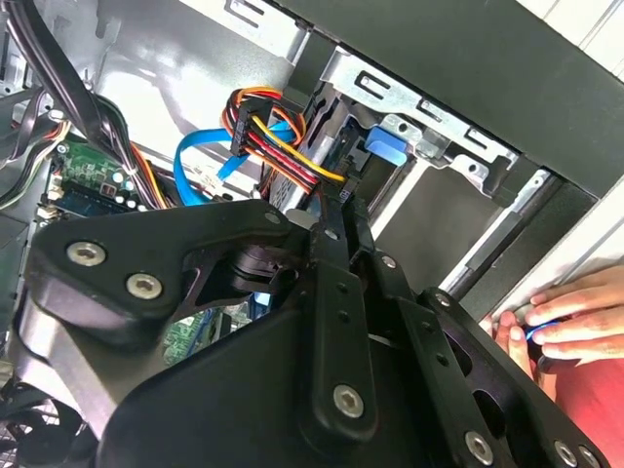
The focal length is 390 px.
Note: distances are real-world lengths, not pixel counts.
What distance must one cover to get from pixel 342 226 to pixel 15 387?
1.222ft

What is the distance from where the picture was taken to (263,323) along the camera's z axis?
0.275ft

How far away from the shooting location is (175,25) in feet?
0.869

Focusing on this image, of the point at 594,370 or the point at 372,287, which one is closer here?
the point at 372,287

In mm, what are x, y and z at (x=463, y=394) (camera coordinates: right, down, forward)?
(31, 33, 78)

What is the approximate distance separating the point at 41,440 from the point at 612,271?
0.560m

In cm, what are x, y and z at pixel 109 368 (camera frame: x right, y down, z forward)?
(-3.5, 2.4, 6.7)

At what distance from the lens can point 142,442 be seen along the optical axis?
0.053 metres

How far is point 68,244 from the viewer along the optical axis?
7.1 centimetres

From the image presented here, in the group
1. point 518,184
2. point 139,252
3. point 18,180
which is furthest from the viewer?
point 18,180

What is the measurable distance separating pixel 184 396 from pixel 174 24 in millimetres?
274

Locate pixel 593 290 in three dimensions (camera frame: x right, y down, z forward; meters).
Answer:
(0.278, 0.058, 0.376)

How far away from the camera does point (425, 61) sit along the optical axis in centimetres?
12.4

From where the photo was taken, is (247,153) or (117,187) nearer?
(247,153)

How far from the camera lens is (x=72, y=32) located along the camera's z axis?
0.695ft

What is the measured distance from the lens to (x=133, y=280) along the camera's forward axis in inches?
2.84

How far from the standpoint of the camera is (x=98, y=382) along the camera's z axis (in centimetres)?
6.5

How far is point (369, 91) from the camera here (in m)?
0.132

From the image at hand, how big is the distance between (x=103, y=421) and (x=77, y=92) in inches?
6.21

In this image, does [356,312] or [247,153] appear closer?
[356,312]

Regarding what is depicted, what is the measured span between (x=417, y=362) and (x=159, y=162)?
0.285 m

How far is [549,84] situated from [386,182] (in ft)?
0.223

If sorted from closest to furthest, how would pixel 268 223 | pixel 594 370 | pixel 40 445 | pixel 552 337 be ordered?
pixel 268 223, pixel 40 445, pixel 552 337, pixel 594 370
